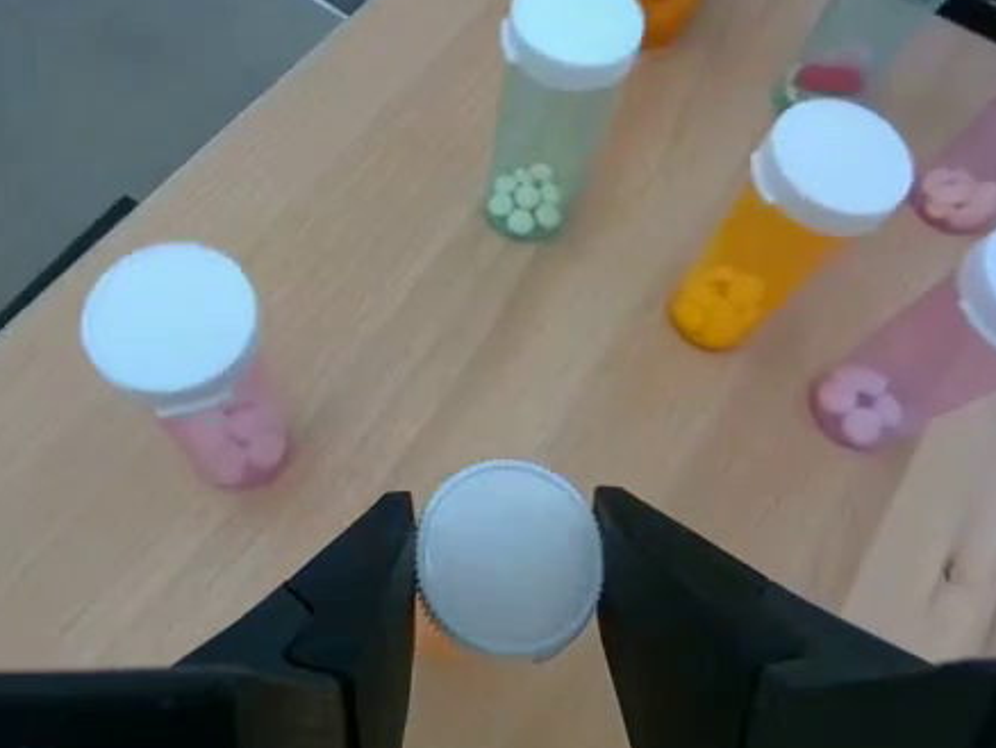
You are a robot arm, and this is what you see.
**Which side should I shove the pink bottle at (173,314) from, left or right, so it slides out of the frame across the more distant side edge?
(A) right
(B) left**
B

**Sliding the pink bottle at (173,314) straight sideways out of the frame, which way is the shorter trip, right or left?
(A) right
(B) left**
B

